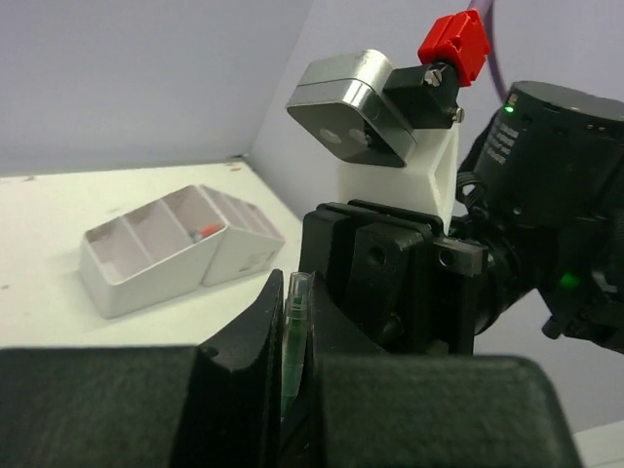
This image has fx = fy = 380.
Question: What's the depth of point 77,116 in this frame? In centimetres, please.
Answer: 62.0 centimetres.

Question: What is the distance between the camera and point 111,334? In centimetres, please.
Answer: 47.1 centimetres.

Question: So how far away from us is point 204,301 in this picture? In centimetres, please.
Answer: 57.3 centimetres.

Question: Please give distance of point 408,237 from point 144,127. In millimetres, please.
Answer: 723 millimetres.

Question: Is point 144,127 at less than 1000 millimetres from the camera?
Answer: Yes.

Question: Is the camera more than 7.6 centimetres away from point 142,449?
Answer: No.

